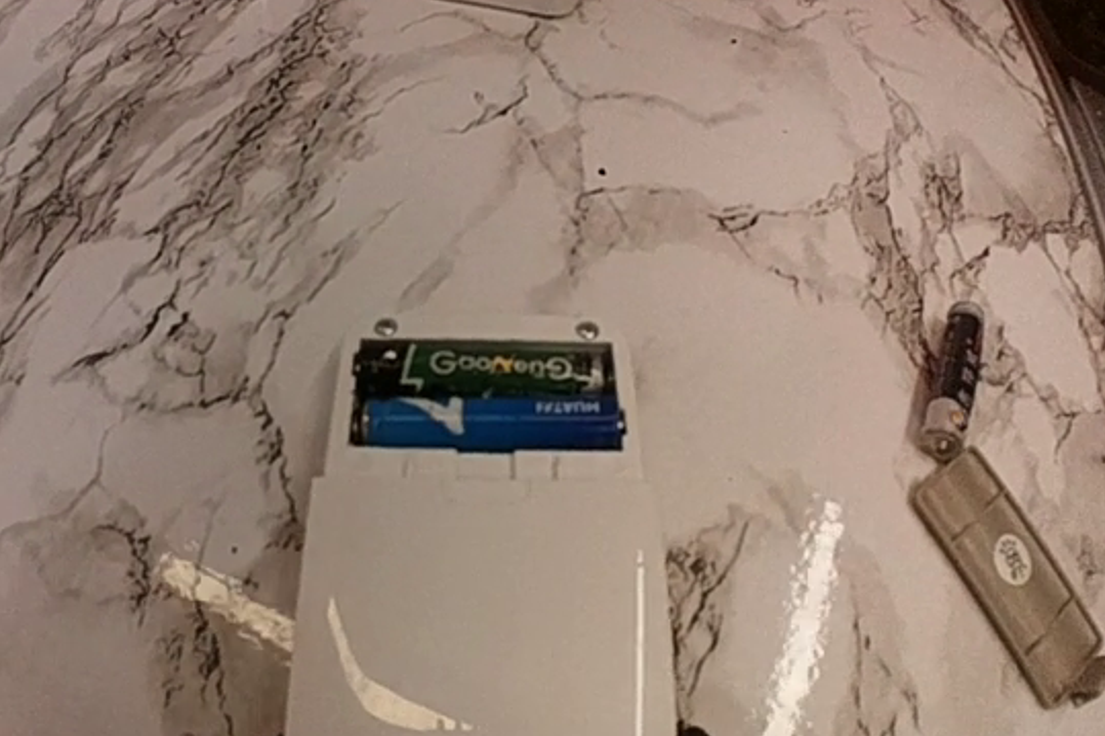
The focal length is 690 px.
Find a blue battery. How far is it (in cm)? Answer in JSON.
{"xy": [570, 421], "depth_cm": 11.6}
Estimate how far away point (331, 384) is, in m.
0.133
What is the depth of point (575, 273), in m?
0.147
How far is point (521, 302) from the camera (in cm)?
14.3
